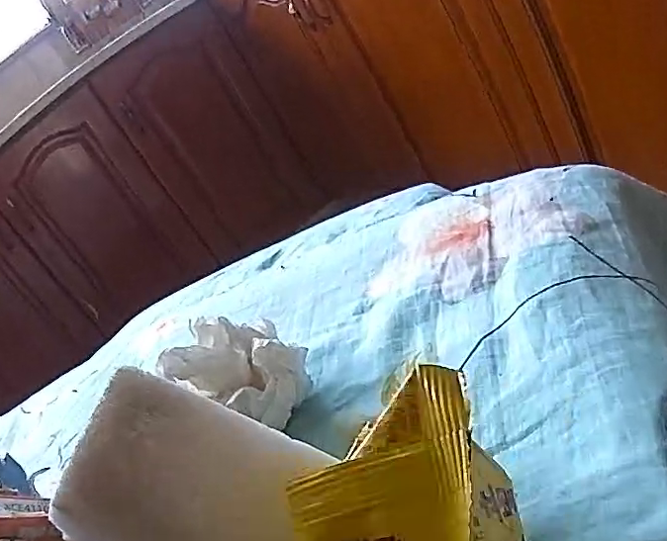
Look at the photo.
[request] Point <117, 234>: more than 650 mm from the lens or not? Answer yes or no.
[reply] Yes
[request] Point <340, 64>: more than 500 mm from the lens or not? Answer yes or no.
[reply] Yes
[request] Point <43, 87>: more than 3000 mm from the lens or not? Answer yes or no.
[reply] No
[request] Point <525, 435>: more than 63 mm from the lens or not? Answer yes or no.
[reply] Yes
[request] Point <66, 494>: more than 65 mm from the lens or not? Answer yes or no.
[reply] Yes
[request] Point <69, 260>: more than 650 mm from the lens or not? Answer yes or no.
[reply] Yes
